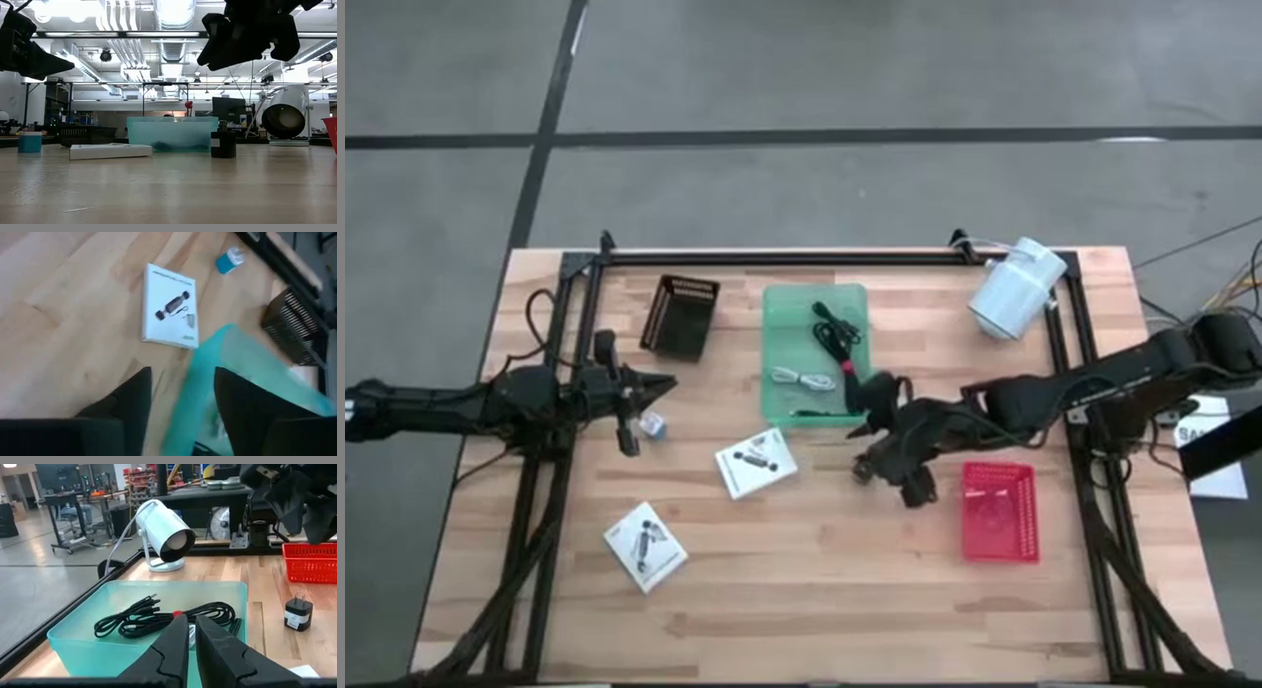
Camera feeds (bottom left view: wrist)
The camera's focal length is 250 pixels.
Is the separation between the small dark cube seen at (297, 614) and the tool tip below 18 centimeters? no
